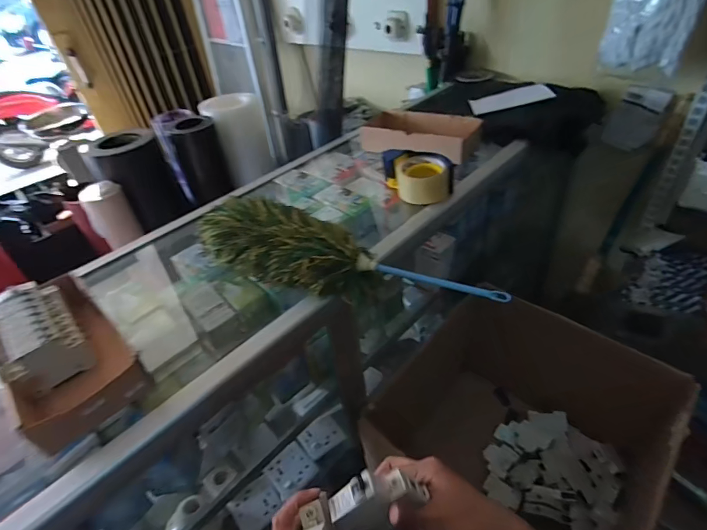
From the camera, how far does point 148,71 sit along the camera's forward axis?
2.37 m

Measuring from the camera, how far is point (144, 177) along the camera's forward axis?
1.44 m

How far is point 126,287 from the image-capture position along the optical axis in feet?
2.37

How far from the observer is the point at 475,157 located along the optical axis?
102.2 cm

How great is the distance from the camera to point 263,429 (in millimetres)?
904

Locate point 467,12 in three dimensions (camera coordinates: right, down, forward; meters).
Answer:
(0.373, -0.830, 1.301)

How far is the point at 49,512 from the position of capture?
1.251 feet

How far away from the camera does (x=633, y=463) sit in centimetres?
87.7

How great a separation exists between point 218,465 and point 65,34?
7.648ft

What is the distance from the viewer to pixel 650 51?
0.92 metres

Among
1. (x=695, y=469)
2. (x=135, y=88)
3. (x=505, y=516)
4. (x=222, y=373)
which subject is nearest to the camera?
(x=505, y=516)

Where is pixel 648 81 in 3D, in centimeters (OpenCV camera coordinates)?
(71.8, -44.8, 96.4)

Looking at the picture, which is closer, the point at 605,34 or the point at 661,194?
the point at 605,34

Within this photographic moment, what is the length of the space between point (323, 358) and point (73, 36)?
237.2cm

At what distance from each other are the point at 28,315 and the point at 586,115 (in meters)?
1.18

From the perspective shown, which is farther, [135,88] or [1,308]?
[135,88]

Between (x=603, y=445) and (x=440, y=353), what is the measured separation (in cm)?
41.1

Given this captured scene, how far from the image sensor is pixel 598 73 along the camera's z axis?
1064mm

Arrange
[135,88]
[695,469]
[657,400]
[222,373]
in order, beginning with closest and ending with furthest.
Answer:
[222,373], [657,400], [695,469], [135,88]

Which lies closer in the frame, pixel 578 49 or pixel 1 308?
pixel 1 308

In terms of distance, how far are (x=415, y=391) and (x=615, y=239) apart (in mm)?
788

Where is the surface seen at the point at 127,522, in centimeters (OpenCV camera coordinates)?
(-33.1, 37.9, 58.0)

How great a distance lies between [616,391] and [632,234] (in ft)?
1.86
